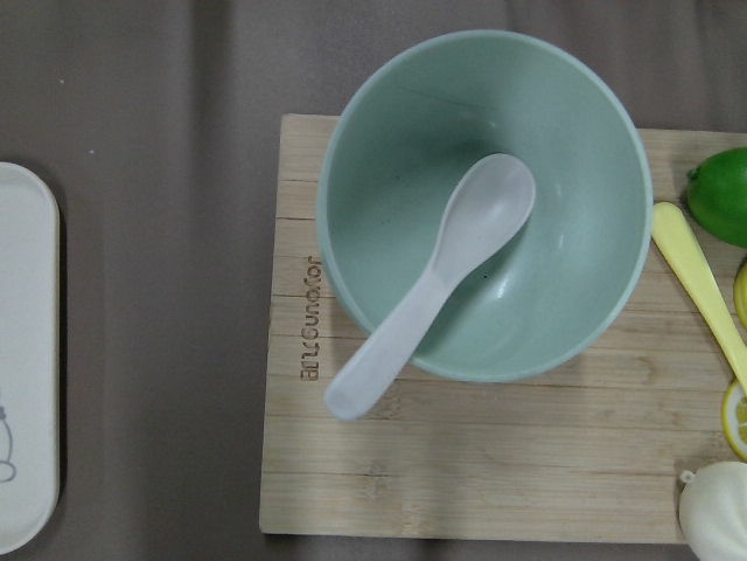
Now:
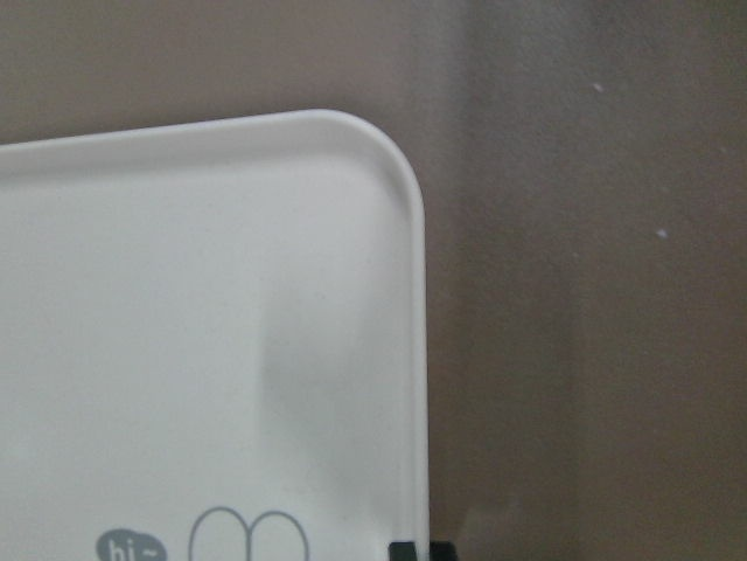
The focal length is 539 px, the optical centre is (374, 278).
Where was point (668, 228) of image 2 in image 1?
[98, 149]
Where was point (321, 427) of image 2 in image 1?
out of view
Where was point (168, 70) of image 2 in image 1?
out of view
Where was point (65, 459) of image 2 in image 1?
out of view
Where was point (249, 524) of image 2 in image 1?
out of view
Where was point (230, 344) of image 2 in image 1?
out of view
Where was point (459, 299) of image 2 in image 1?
out of view
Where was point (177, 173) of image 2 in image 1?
out of view
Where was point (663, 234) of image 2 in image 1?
[95, 152]
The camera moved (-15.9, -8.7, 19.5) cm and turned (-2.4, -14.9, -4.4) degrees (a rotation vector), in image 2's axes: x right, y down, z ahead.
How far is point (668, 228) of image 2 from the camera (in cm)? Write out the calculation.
Same point in image 1: (98, 149)
Lens distortion: small
Corrected for the turn = (98, 149) rotated by (2.4, 14.9, 4.4) degrees = (266, 123)
Shift in x = 266 - 668 = -402 px
Pixels from centre = 266 - 374 = -108 px
Depth = (focal length × move right - pixels from centre × move ahead) / shift = (539 × (-15.9) - (-108) × 19.5) / (-402) = (-8570.1 - (-2106)) / (-402) = -6464.1 / (-402) = 16.1 cm
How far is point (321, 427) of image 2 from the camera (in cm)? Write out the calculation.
Same point in image 1: out of view, so can't triangulate
Estimated depth ≈ 17.3 cm
